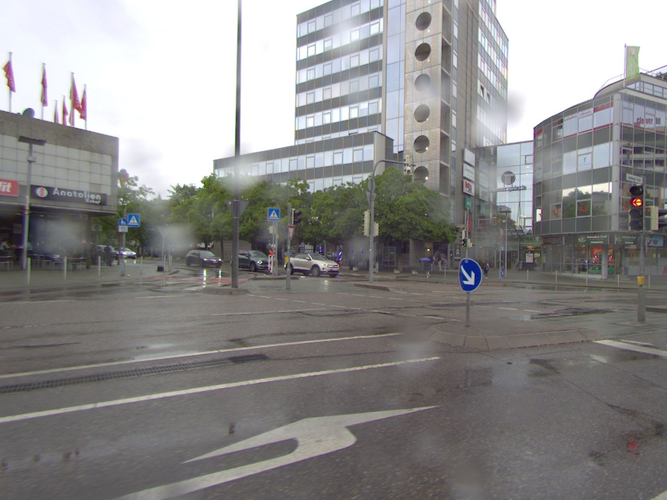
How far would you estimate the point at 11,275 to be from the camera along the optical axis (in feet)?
53.9

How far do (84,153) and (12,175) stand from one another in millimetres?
3854

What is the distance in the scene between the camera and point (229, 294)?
1253 centimetres

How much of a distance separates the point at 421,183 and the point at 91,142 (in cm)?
3043

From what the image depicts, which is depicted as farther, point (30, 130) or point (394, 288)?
point (30, 130)

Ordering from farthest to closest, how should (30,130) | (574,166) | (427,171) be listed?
(427,171) > (574,166) > (30,130)

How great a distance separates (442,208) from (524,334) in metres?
37.6

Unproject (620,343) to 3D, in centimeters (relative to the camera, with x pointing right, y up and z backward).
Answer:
(505, -158, -716)

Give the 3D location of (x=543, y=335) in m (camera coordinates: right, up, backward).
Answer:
(3.69, -1.43, -7.18)

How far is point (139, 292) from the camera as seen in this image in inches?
490

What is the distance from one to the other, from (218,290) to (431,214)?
30.8 metres

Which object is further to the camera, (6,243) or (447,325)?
(6,243)

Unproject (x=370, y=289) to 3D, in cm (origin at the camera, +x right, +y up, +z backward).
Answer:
(142, -146, -1579)

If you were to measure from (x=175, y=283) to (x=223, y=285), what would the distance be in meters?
2.92

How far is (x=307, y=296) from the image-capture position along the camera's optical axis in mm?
12859

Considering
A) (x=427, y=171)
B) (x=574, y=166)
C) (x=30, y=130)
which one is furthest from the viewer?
(x=427, y=171)

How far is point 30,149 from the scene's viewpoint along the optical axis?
23.0 meters

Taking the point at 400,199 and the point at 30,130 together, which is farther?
the point at 400,199

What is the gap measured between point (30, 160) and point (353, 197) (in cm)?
2995

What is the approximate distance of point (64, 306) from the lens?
9.68m

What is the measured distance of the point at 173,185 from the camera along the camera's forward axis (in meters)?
77.7

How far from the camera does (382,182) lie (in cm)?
4304

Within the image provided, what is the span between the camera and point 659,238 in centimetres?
4247
